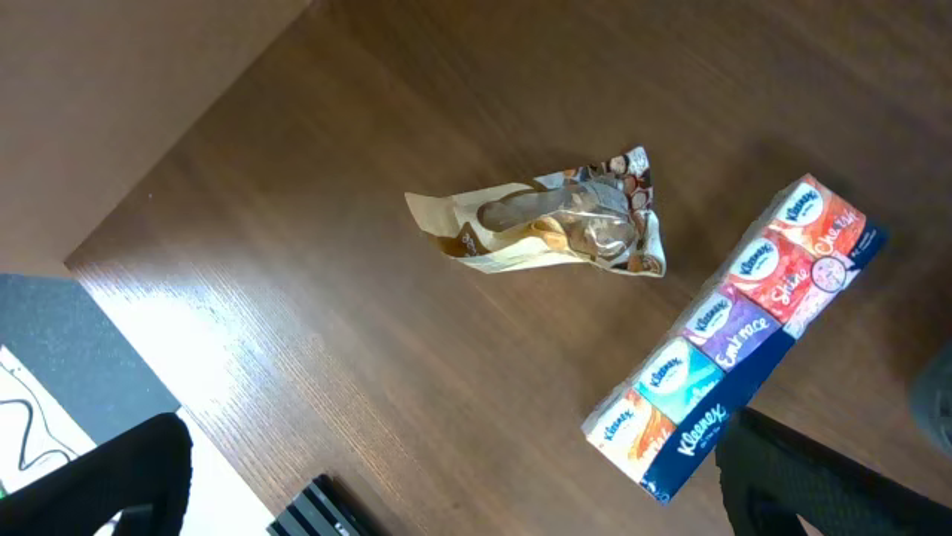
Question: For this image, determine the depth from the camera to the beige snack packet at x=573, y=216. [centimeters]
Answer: approx. 39 centimeters

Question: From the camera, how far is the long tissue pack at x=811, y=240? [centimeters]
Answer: approx. 36 centimeters

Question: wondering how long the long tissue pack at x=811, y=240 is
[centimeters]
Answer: approx. 26 centimeters

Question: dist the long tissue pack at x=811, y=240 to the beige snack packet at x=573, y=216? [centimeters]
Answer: approx. 18 centimeters

